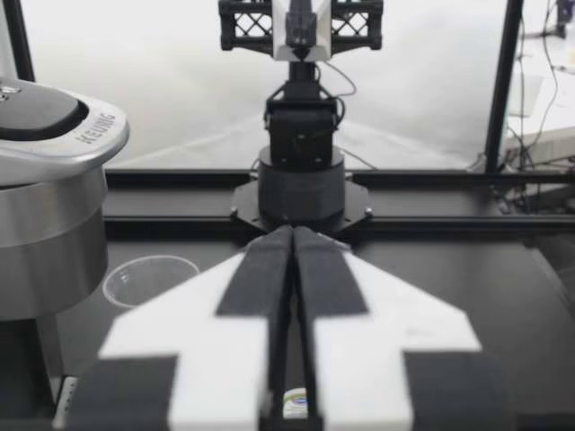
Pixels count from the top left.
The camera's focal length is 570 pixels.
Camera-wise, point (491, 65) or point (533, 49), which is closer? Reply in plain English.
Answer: Point (491, 65), by the look of it.
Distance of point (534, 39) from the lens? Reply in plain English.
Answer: Maybe 123.4cm.
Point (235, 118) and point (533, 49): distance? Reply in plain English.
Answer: ~69.8cm
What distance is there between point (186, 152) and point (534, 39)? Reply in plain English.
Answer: Roughly 78.7cm in a straight line.
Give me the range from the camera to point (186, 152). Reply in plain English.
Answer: Point (186, 152) sits about 99.5cm away.
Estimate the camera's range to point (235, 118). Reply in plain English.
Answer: It's roughly 97.5cm from the lens.
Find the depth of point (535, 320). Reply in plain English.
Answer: Roughly 61.2cm.
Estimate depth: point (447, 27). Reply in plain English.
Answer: Around 90.4cm.
